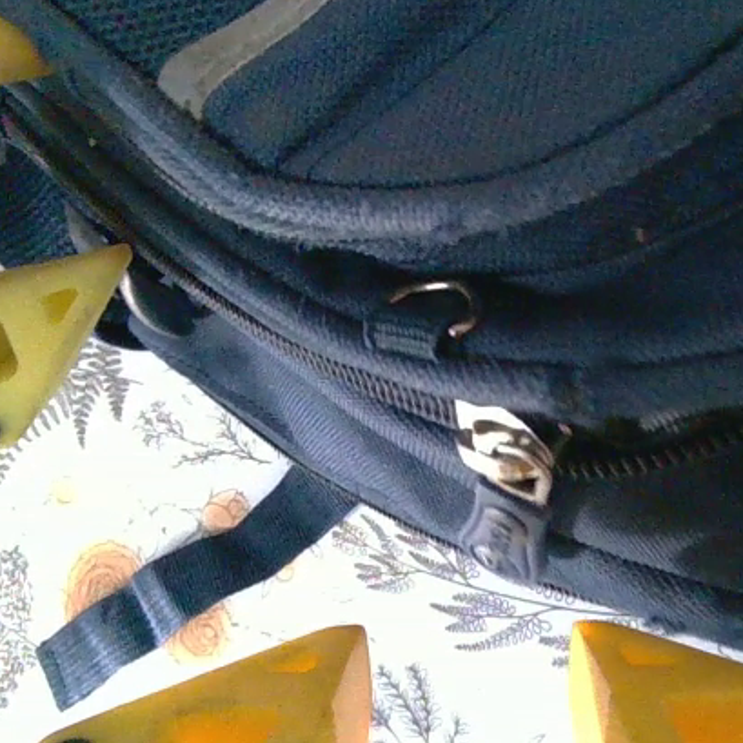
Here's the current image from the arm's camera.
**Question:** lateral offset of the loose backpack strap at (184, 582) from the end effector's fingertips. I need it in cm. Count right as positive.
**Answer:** -9.0

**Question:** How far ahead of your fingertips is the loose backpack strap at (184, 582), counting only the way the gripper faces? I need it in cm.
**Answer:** 11.2

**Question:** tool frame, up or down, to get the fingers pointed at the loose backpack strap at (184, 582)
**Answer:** down

